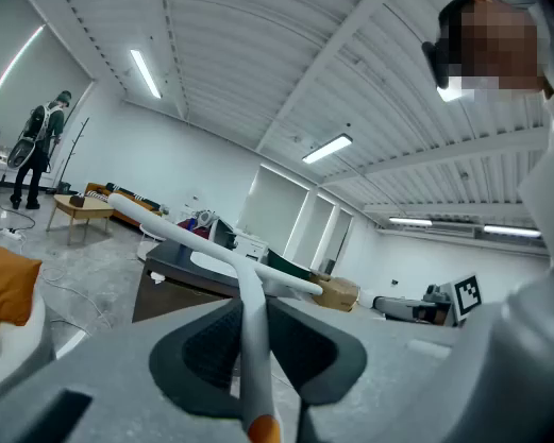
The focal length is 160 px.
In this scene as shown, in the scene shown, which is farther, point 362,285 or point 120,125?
point 362,285

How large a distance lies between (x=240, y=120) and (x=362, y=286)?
6.511 meters

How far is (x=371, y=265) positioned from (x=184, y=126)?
24.102ft

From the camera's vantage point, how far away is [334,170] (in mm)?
3754

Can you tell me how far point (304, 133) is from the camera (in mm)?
2727

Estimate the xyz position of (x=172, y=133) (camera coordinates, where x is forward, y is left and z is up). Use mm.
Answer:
(3042, 2422, 2134)

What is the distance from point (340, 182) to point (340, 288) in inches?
96.16

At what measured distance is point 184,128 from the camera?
10.299 ft

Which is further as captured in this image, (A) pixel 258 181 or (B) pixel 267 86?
(A) pixel 258 181

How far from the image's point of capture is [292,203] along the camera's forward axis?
4.444m

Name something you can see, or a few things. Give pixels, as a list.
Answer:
- handle (252, 351)

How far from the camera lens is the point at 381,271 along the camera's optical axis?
512.3 cm

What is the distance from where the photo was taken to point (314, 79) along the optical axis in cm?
155.8

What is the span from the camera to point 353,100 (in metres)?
1.665

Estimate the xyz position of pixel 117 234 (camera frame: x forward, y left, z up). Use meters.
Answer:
(1.925, 2.655, -0.225)

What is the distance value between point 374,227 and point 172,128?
7.040m

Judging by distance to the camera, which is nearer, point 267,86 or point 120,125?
point 267,86

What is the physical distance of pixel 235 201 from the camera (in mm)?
3764
